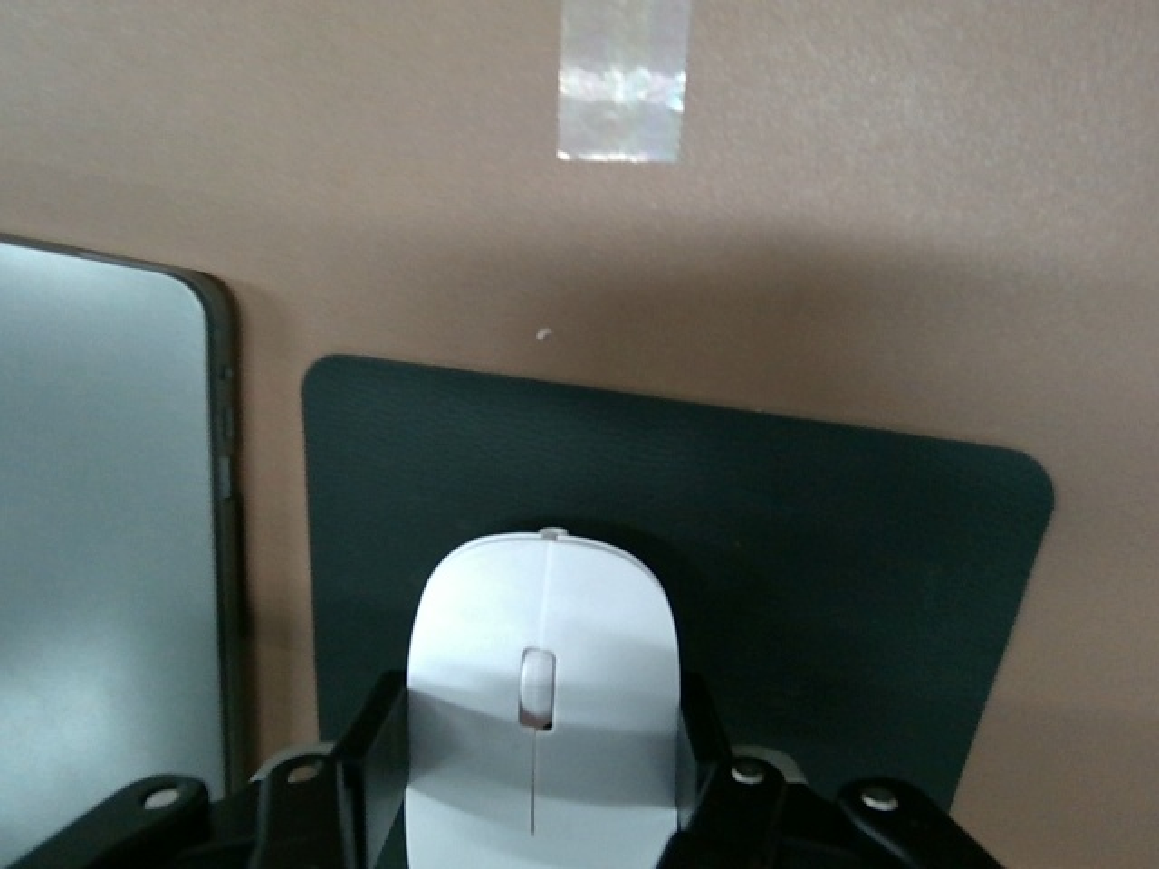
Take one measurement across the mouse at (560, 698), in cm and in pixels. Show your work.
Real size ≈ 5.7 cm
Edges: (408, 698), (678, 698)
Apparent size = 678 - 408 = 270 px
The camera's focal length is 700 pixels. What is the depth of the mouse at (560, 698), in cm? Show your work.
Distance = focal length * real size / apparent size = 700 * 5.7 / 270 = 14.8 cm
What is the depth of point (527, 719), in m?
0.146
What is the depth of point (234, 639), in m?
0.185
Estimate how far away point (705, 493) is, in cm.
15.2
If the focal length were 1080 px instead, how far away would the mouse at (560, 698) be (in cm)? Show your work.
Distance = focal length * real size / apparent size = 1080 * 5.7 / 270 = 22.8 cm
